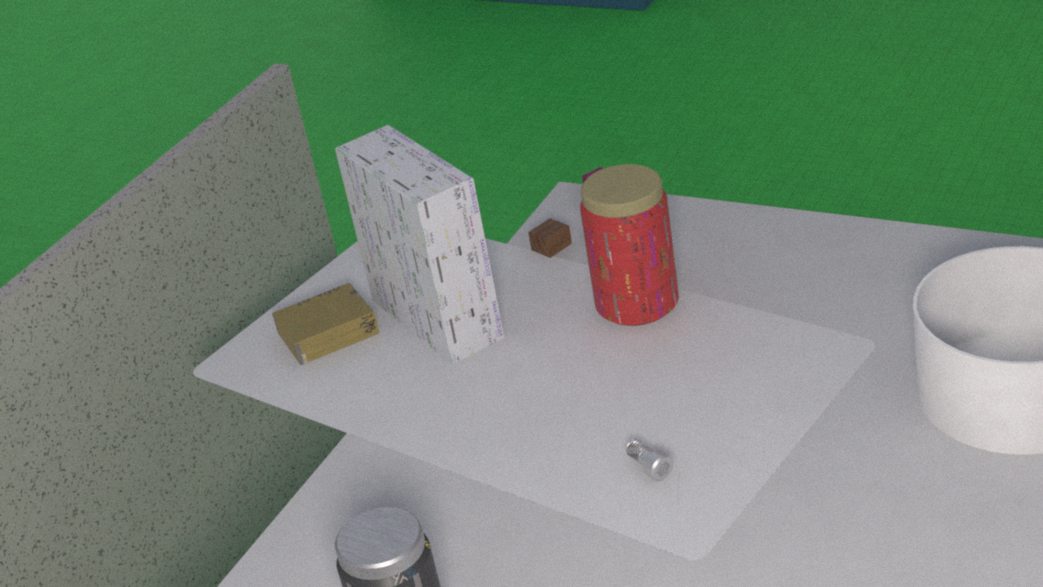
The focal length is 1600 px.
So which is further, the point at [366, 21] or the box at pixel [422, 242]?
the point at [366, 21]
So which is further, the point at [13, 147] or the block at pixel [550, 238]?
the point at [13, 147]
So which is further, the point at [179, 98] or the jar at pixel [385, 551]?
the point at [179, 98]
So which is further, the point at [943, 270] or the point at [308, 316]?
the point at [308, 316]
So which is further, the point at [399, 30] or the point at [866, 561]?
the point at [399, 30]
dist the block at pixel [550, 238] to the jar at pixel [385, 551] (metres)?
around 0.6 m
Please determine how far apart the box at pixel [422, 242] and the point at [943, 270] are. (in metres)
around 0.5 m
